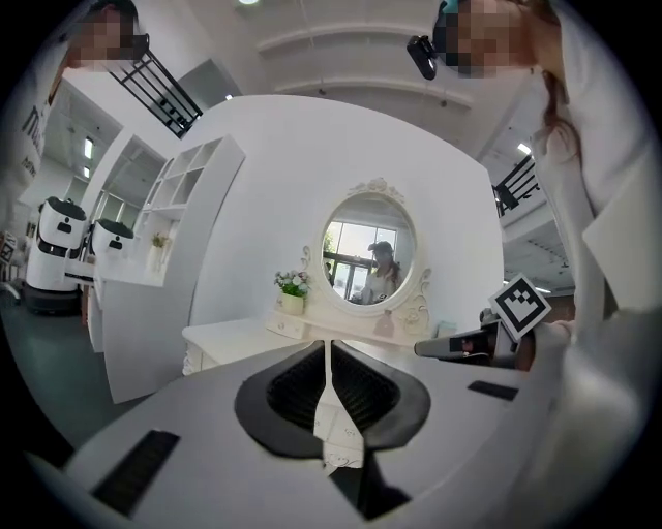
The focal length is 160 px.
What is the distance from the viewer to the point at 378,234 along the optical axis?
750 millimetres

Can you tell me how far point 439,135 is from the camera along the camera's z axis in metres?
0.840

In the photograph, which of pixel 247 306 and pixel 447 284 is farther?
pixel 247 306

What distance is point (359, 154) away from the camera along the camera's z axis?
85.4cm

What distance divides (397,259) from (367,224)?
0.231 m

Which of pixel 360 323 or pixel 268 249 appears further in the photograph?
pixel 268 249

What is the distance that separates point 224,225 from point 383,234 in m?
1.004

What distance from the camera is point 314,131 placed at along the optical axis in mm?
978

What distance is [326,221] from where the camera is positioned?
764mm

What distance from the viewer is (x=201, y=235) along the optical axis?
894 mm

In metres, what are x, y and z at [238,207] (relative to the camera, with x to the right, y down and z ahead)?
(-0.609, -0.396, 0.950)

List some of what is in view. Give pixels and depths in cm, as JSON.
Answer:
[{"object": "table", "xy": [233, 336], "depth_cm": 45.2}]

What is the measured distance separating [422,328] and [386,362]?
688mm

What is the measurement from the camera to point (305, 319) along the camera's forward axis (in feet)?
1.949

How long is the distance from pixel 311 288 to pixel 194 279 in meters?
0.870

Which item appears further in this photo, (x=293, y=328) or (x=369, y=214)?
(x=369, y=214)

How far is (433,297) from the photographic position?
623 mm

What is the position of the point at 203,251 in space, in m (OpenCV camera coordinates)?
(-0.877, -0.094, 0.933)
